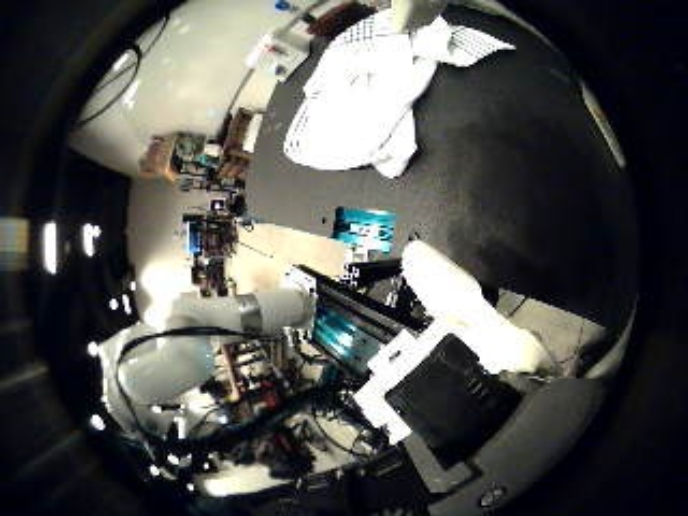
camera depth of the surface at (x=271, y=364):
2367 mm.
farther from camera (the surface at (x=467, y=241) vs the surface at (x=231, y=263)):
The surface at (x=231, y=263).
the surface at (x=345, y=151) observed depth:
200 mm.
farther of the surface at (x=463, y=138) and the surface at (x=332, y=306):
The surface at (x=332, y=306).
